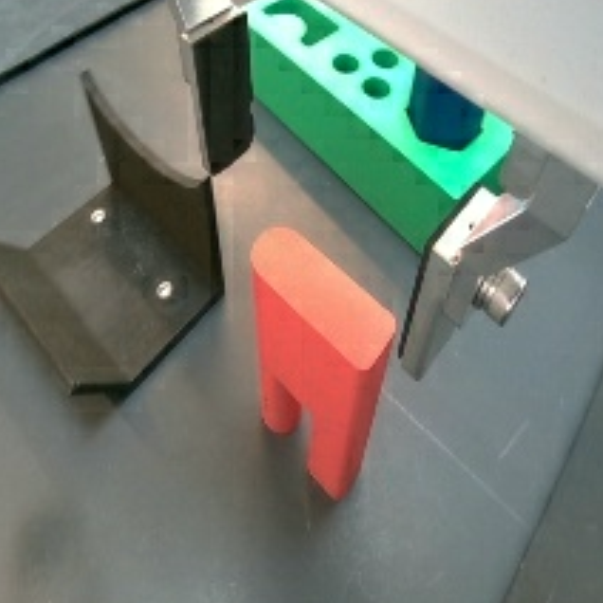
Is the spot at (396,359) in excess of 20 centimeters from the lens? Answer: Yes.
